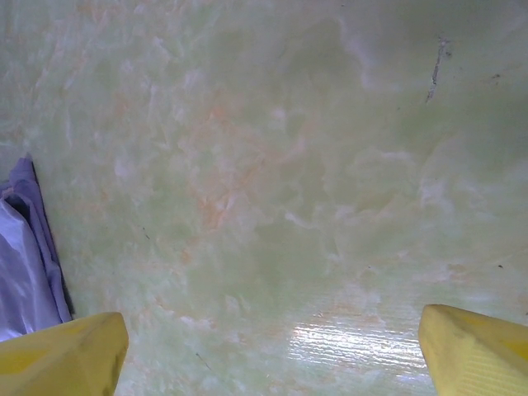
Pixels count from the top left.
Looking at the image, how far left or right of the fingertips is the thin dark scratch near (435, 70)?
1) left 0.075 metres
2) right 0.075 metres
2)

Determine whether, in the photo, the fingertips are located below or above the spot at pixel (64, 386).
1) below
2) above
2)

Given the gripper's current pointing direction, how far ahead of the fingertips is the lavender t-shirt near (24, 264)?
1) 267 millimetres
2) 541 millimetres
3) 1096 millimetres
1)

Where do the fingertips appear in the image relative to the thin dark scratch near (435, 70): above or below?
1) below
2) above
1)

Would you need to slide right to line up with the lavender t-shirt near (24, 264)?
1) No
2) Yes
1)

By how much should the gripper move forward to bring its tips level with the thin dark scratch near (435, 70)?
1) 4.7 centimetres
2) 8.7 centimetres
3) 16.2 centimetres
2)

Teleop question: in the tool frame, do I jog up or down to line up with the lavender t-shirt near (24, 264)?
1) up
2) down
2)

